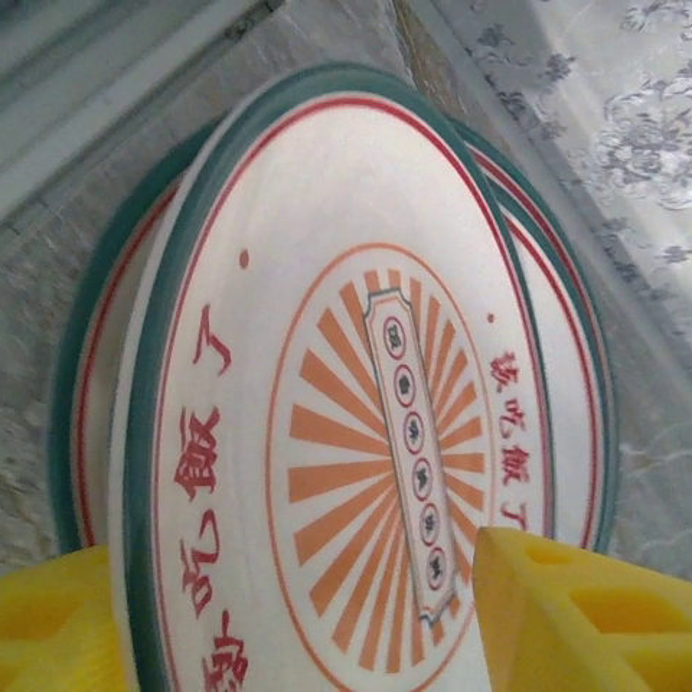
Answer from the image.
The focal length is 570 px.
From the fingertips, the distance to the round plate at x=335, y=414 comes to 2.0 inches.
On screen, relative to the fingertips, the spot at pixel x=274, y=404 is higher.
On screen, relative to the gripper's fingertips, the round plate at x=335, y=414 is higher.
